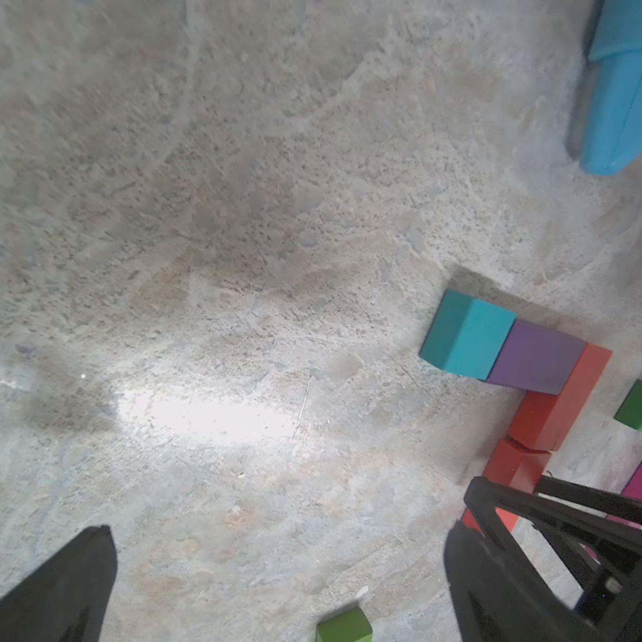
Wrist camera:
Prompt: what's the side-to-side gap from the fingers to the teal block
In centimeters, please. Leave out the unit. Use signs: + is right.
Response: 7.5

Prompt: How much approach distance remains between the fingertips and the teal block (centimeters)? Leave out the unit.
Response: 6.5

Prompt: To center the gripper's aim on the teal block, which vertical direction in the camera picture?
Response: up

